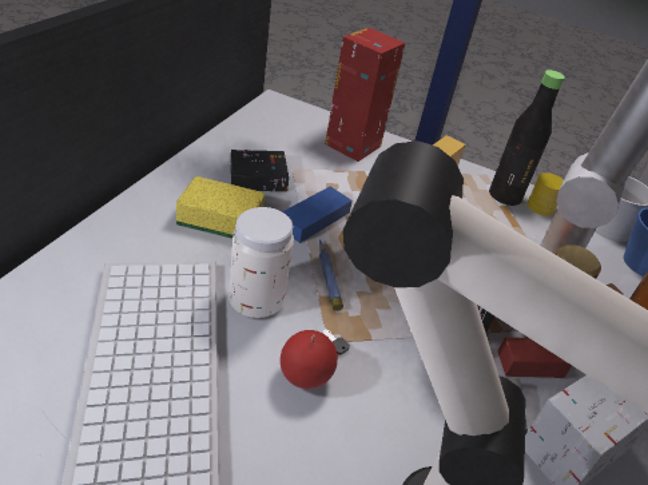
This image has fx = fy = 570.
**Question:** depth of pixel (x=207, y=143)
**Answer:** 96 centimeters

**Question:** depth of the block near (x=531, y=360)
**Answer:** 67 centimeters

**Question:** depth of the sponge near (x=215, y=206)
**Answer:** 78 centimeters

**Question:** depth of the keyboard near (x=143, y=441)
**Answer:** 55 centimeters

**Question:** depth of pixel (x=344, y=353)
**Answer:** 68 centimeters

